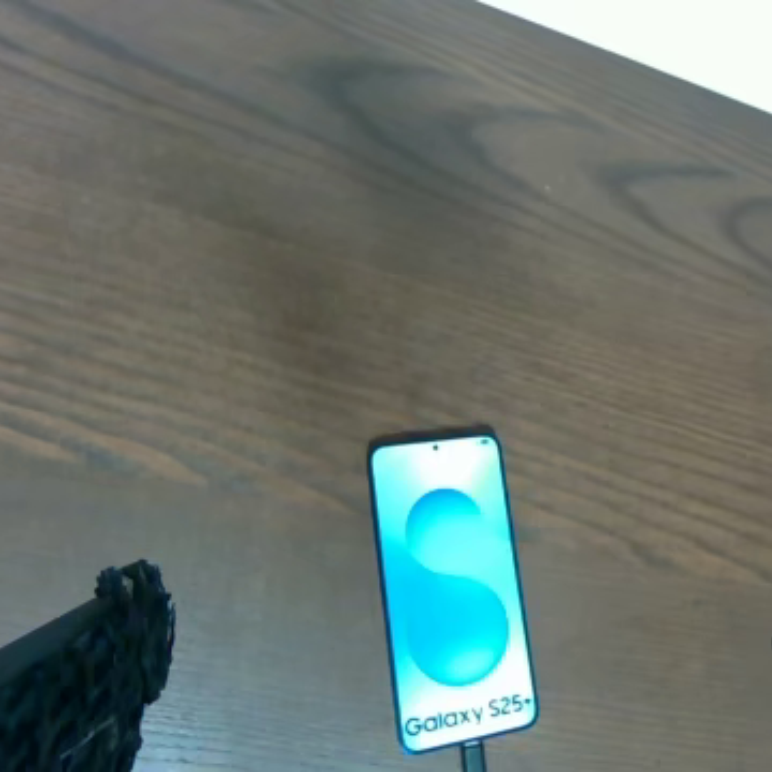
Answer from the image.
> From the wrist cam's point of view, where is the phone at (x=464, y=689) relative to the gripper's aim, horizontally and vertically, in mm? Tell me briefly.
Roughly 6 millimeters left and 226 millimeters down.
> Give me the depth of the phone at (x=464, y=689). In mm, please. Tell me briefly.
It's roughly 358 millimeters from the lens.
